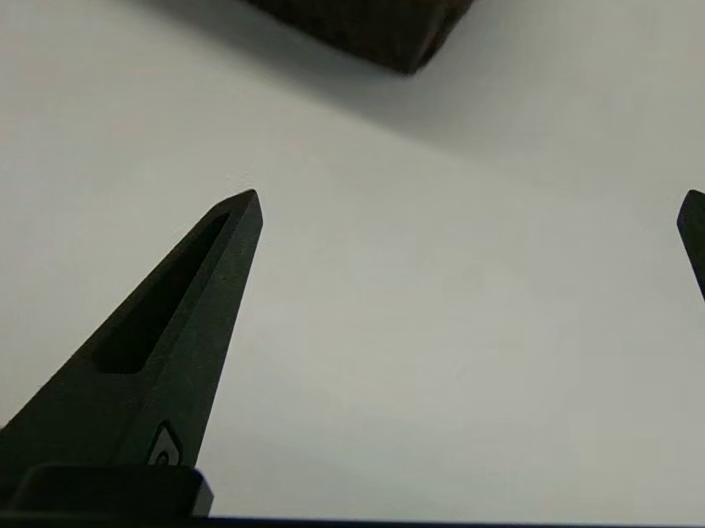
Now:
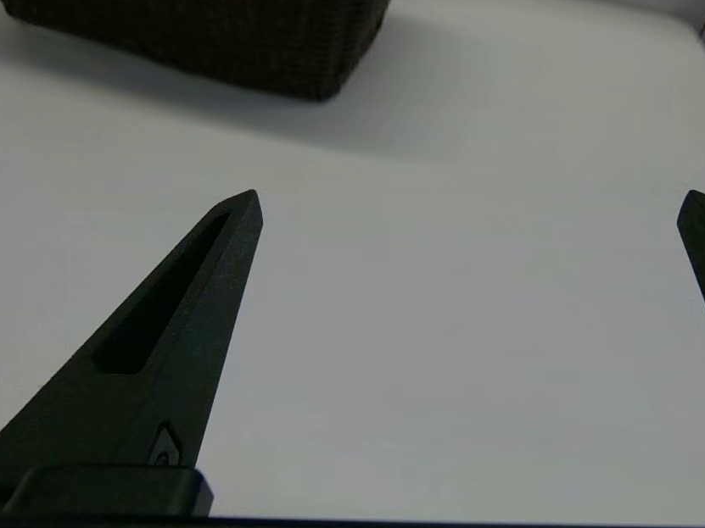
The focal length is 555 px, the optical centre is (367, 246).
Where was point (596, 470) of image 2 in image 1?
[485, 491]
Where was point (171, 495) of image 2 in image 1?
on the gripper
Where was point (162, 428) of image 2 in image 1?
on the gripper
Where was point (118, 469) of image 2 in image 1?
on the gripper
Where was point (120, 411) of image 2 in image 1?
on the gripper
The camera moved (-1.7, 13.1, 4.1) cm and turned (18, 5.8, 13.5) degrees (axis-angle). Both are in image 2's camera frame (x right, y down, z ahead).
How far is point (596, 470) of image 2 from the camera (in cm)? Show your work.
In image 1: (485, 491)
Lens distortion: too large to triangulate
Depth by eye ≈ 24.4 cm
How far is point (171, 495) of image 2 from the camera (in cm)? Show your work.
In image 1: it moves with the camera, so can't triangulate
Depth by eye ≈ 6.1 cm
